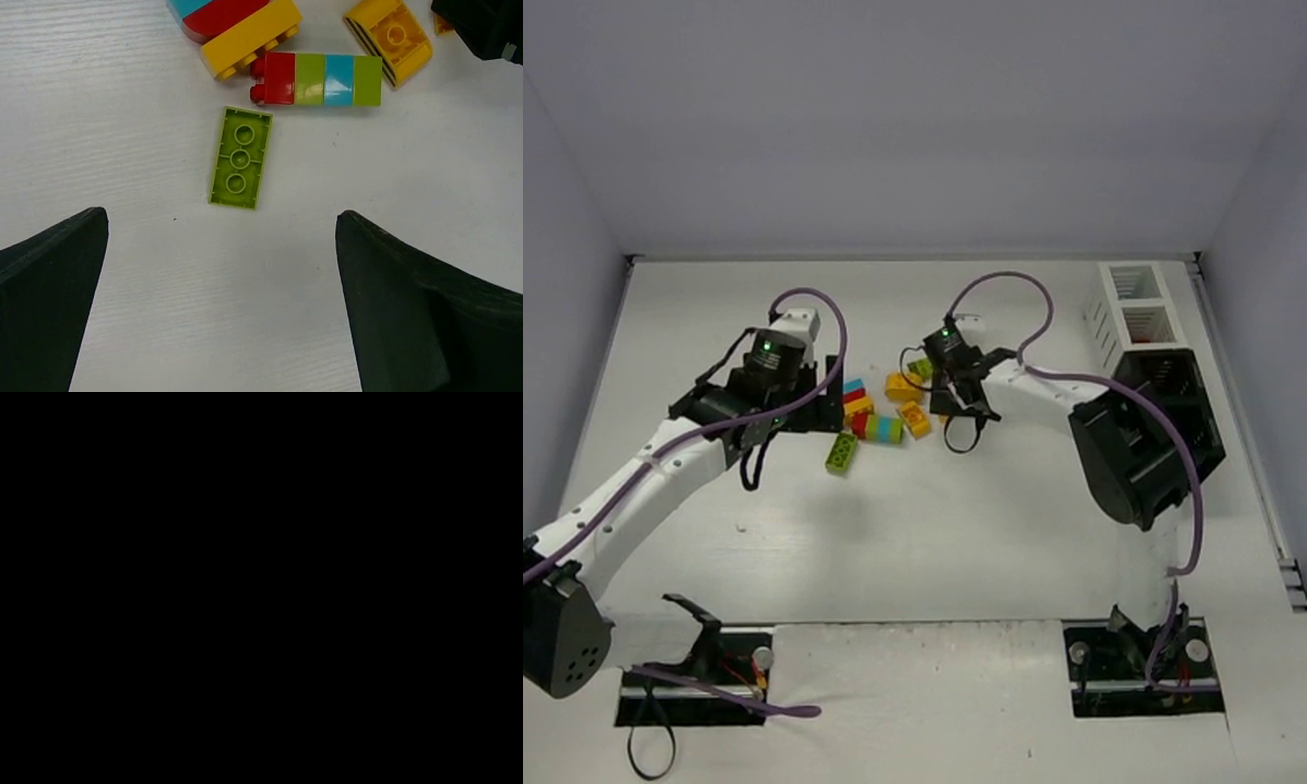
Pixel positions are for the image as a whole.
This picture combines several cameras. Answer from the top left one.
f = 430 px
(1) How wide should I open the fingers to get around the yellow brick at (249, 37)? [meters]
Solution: 0.021 meters.
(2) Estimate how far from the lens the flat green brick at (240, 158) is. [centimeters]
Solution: 27.9 centimeters.
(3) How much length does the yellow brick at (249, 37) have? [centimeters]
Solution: 6.5 centimeters.
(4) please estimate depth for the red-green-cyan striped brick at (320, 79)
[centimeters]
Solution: 26.4 centimeters.
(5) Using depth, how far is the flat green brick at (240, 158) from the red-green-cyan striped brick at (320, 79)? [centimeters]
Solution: 7.0 centimeters.
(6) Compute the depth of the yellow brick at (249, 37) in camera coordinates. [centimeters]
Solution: 25.6 centimeters.
